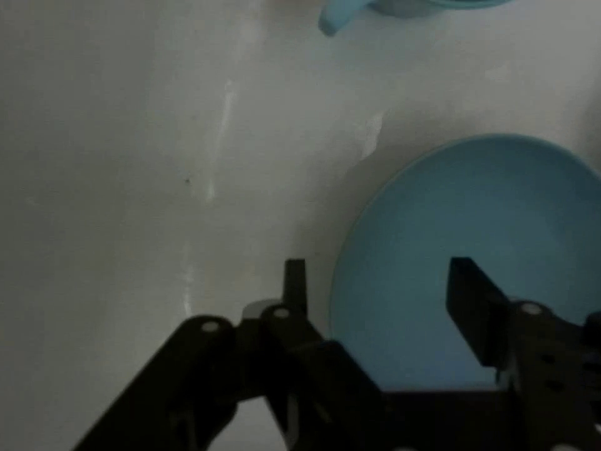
Give me the depth of the bowl at pixel (495, 207). [cm] Reply in plain English. Answer: In this image, the depth of the bowl at pixel (495, 207) is roughly 21.5 centimeters.
Need depth of the spot at (392, 166) from the camera. [cm] Reply in plain English. Answer: The spot at (392, 166) sits 22.8 centimeters from the camera.
Compare the depth of the spot at (429, 178) and the spot at (158, 395). Which is farther? Reply in plain English. Answer: When the spot at (429, 178) and the spot at (158, 395) are compared by camera distance, the farther is the spot at (429, 178).
What's the depth of the spot at (451, 22) in this frame in cm? Reply in plain English. Answer: From where the picture was taken, the spot at (451, 22) is about 22.1 centimeters away.
Taking 10 centimeters as the threshold, is the spot at (17, 260) beyond it from the camera? Answer: yes
How far does the camera sit from the spot at (165, 189) in cm? Reply in plain English. Answer: The scene depth at the spot at (165, 189) is 21.5 centimeters.
How far away from the viewer does the spot at (437, 247) sit in cm? Reply in plain English. Answer: The distance from the camera to the spot at (437, 247) is 22.0 centimeters.
